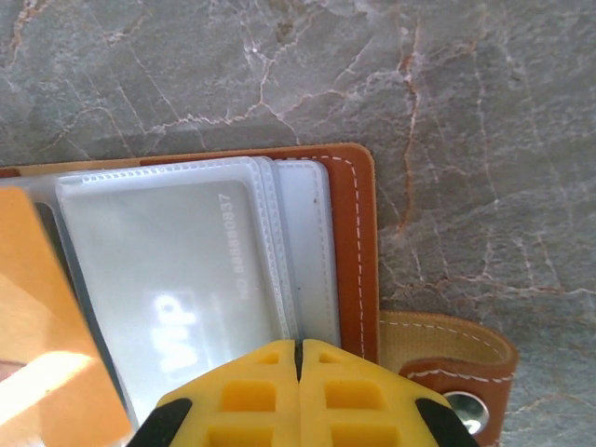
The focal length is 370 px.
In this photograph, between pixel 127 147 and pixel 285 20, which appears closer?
pixel 285 20

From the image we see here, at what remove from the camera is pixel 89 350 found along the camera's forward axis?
10.6 centimetres

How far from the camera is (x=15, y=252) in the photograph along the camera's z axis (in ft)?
0.305

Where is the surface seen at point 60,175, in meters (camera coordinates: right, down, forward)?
(-0.065, -0.012, 0.096)

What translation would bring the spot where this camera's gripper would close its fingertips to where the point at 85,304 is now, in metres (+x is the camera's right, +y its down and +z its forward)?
(-0.065, -0.010, 0.014)

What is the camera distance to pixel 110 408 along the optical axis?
4.38 inches

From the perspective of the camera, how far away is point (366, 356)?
0.090 m

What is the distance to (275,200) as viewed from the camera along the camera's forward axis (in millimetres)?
81

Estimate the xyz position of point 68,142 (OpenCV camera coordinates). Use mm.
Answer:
(-66, -22, 102)

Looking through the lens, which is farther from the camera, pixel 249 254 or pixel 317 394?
pixel 249 254

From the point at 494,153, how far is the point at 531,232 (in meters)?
0.019

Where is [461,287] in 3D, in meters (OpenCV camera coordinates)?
(0.037, 0.015, 0.084)

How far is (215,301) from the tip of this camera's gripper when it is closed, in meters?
0.027

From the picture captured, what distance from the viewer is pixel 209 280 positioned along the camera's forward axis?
9.2 centimetres

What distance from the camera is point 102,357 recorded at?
0.365 feet

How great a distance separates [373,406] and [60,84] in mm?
110

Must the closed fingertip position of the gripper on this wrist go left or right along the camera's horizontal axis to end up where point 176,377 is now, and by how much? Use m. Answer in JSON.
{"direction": "left", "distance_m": 0.037}

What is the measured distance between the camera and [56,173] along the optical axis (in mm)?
100

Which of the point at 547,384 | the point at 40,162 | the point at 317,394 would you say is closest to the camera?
the point at 317,394

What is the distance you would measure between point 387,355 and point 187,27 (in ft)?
0.300

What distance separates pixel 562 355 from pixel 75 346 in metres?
0.126

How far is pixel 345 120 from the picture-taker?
0.080 meters

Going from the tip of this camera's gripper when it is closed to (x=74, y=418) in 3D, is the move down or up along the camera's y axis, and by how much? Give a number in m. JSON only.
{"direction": "down", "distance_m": 0.023}

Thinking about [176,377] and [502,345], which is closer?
[502,345]

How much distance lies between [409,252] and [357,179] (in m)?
0.022

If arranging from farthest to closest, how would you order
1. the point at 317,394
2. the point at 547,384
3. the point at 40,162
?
the point at 40,162 → the point at 547,384 → the point at 317,394

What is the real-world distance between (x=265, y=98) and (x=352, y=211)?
3.3 centimetres
